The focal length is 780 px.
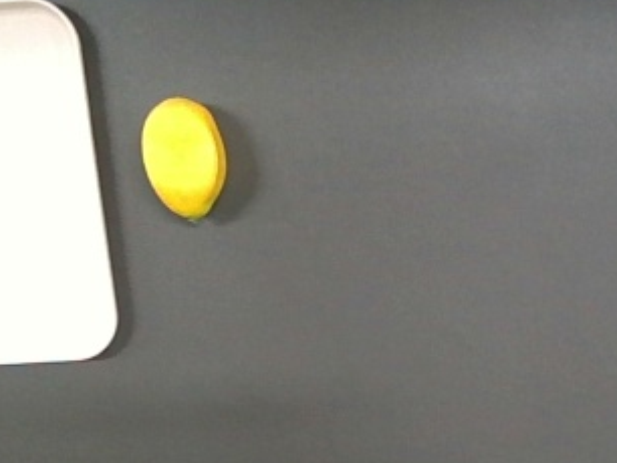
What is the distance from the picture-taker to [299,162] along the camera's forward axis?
59.9 centimetres

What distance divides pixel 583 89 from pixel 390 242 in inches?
7.19

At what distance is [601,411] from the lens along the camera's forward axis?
580mm

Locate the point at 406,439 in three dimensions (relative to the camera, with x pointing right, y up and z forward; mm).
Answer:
(78, -167, 606)

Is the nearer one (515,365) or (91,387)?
(515,365)

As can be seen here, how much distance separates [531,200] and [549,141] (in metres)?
0.045

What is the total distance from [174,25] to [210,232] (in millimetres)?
152

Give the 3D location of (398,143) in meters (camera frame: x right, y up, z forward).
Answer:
(0.068, 0.065, 0.587)

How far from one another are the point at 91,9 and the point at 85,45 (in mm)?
26

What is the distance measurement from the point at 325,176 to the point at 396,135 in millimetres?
61

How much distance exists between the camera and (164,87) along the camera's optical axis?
609mm

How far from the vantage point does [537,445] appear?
59.0 centimetres

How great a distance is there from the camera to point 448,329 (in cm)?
59.3

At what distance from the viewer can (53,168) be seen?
623 millimetres

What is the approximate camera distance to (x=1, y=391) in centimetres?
65.0

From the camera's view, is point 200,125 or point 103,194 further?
point 103,194

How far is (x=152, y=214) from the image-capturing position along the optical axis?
619 mm

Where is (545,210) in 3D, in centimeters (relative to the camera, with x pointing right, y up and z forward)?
(17.9, 1.7, 57.5)

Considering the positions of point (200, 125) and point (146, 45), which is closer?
point (200, 125)

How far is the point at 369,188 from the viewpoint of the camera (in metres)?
0.593

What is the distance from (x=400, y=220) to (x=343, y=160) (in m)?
0.062
